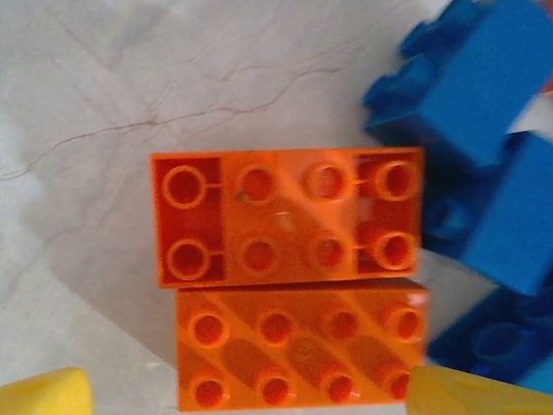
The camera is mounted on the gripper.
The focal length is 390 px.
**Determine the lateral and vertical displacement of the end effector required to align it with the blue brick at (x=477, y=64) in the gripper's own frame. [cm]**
right by 4.6 and up by 7.0

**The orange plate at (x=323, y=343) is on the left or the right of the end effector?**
right

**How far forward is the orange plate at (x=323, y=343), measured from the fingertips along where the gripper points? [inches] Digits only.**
0.2

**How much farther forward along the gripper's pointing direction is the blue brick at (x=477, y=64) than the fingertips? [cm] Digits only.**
1.7

